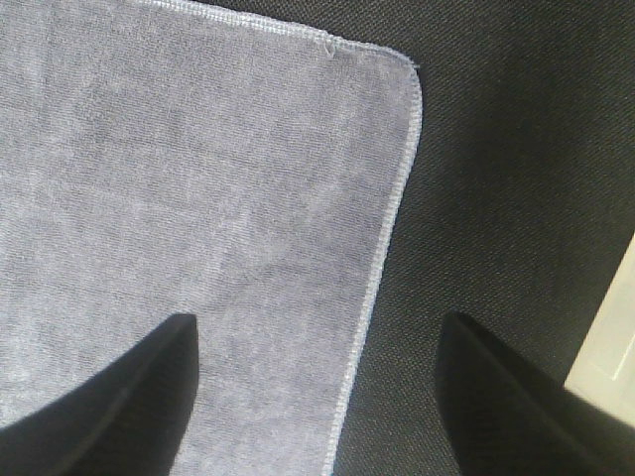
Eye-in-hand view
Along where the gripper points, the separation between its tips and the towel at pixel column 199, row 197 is 13.5 cm.
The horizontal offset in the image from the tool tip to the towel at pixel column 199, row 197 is 5.6 cm left.
